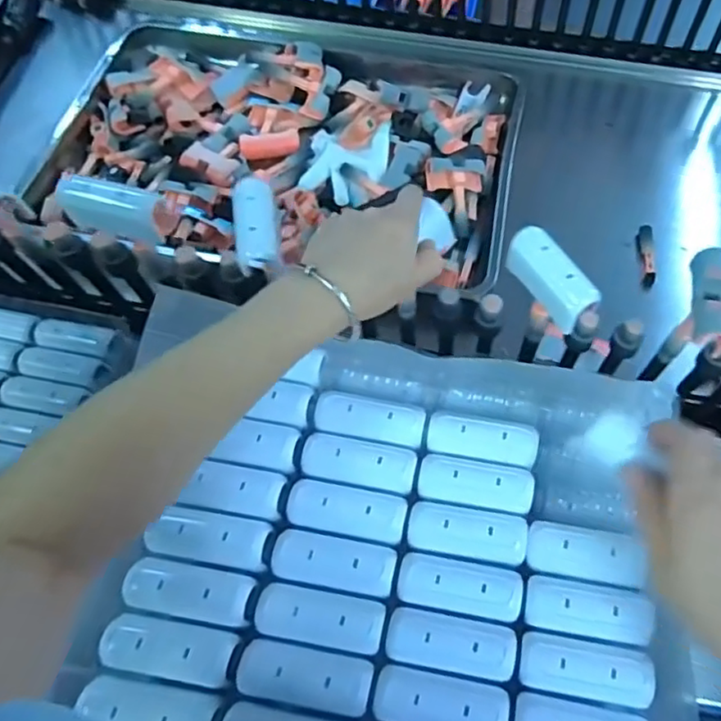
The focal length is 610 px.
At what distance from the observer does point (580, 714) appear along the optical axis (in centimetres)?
34.5

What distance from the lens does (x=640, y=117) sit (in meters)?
0.95

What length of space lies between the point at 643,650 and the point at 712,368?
25.0cm

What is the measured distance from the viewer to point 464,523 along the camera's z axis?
395 millimetres

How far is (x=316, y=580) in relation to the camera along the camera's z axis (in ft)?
1.27

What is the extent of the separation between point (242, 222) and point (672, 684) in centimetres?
41.9

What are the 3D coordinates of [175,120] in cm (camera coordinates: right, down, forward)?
(-23.7, -32.4, 84.1)

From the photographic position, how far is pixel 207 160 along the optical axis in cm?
82.2

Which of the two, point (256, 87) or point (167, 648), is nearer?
point (167, 648)

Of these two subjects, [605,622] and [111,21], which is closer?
[605,622]

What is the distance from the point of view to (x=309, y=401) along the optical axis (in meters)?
0.45

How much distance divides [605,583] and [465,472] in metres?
0.11

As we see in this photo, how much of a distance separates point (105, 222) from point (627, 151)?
0.86 m

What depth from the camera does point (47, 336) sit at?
65.3 centimetres

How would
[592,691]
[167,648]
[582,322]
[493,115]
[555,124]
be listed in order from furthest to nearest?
[555,124] → [493,115] → [582,322] → [167,648] → [592,691]

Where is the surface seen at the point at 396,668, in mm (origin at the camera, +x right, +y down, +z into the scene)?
(25, 174, 367)

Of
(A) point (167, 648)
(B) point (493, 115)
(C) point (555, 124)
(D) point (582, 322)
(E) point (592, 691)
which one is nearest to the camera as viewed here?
(E) point (592, 691)

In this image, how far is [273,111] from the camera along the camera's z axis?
0.85 meters

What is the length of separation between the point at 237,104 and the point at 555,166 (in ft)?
1.80

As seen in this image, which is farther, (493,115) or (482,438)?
(493,115)

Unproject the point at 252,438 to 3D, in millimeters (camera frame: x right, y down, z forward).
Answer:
(-66, 49, 426)

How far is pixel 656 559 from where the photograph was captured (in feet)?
0.97

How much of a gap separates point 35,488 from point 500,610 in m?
0.26
